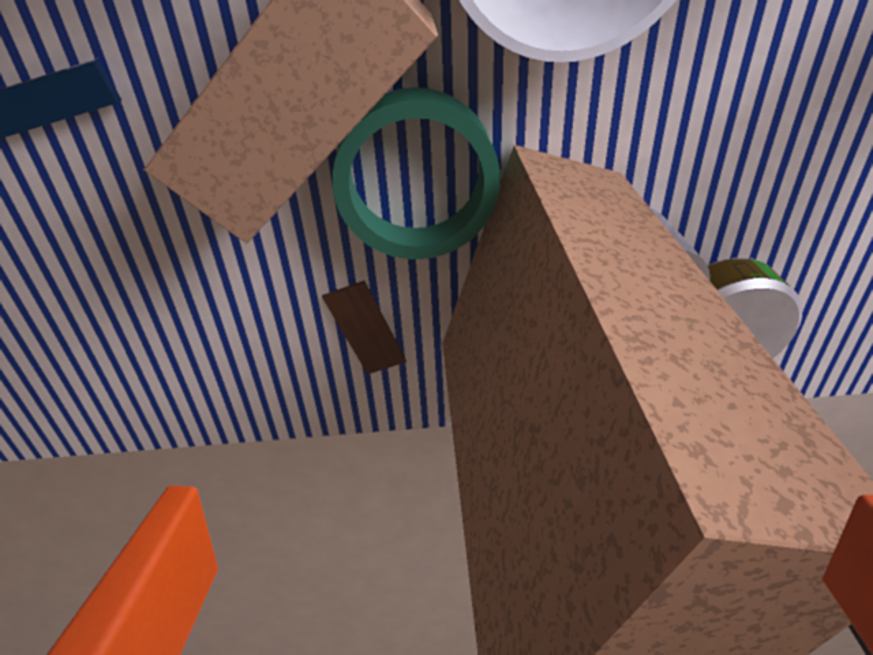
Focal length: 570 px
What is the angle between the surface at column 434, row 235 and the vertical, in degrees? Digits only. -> 0
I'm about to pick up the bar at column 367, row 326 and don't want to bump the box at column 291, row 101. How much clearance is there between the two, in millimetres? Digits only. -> 76
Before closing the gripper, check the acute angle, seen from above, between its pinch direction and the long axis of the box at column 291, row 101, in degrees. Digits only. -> 43
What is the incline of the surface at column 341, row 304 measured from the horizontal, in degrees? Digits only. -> 0
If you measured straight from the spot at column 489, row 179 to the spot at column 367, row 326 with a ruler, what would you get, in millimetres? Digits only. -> 141
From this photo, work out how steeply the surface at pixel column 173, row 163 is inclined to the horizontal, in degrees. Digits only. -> 0
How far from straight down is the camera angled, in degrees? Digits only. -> 37
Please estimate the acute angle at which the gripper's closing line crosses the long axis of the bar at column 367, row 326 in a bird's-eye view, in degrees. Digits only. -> 71
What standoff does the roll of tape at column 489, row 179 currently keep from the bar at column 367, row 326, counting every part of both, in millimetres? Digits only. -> 37
